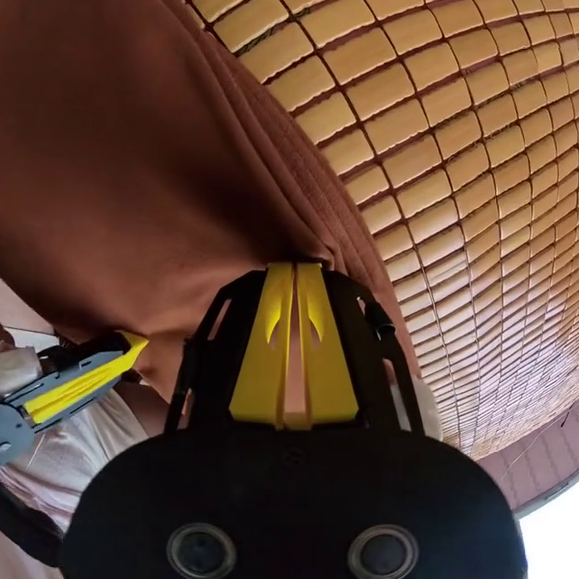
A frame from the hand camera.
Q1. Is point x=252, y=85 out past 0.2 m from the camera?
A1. No.

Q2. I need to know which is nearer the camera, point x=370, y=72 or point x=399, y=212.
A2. Point x=370, y=72.

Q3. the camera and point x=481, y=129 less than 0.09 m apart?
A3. No.

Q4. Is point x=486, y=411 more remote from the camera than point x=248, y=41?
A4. Yes.

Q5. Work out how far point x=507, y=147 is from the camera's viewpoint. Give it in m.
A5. About 0.134 m.

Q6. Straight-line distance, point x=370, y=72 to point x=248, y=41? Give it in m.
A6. About 0.076 m.

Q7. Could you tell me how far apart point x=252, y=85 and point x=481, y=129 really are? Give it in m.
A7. About 0.164 m.

